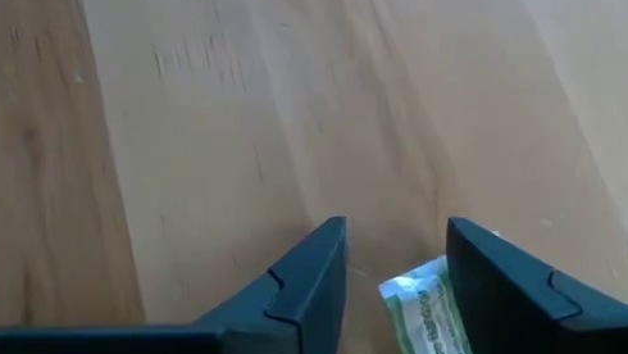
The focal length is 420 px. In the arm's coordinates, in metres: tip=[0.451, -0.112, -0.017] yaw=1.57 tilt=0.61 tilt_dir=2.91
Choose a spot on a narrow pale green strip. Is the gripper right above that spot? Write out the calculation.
Narrow pale green strip: pixel (426, 323)
Where the gripper would land: (404, 231)
Error right in the picture ~ 0.002 m
Error up in the picture ~ -0.022 m
Picture right, in the arm's axes = (cos(yaw), sin(yaw)) = (cos(1.57), sin(1.57)) = (0.001, 1.000)
Picture up, in the arm's axes = (-sin(yaw), cos(yaw)) = (-1.000, 0.001)
Move = error right * picture right + error up * picture up = 0.002 * (0.001, 1.000) + (-0.022) * (-1.000, 0.001) = (0.022, 0.002) m
Goal = tip + move = (0.451, -0.112) + (0.022, 0.002) = (0.473, -0.110) m
Distance to move = sqrt(0.022**2 + 0.002**2) = 0.022 m
Lined up (within 0.02 m)? 0.022 >= 0.02, so no
